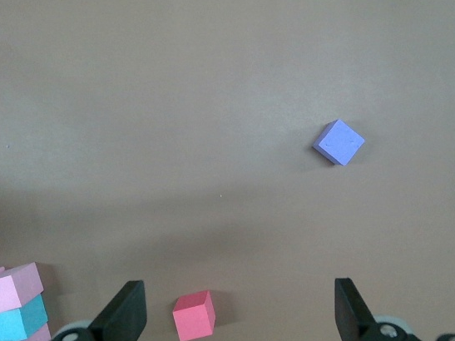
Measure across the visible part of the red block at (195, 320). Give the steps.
True span ≈ 7.9 cm
Edge pixels: (189, 295), (200, 337)
Span in the image = sqrt((200 - 189)^2 + (337 - 295)^2) = 43 px
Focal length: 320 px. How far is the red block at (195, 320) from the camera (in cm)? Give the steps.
Depth = focal length * true span / span in the image = 320 * 7.9 / 43 = 58.8 cm
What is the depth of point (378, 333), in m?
0.104
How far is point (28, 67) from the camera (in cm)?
60.2
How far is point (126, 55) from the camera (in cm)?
60.4
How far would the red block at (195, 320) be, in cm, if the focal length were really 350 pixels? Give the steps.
Depth = focal length * true span / span in the image = 350 * 7.9 / 43 = 64.3 cm
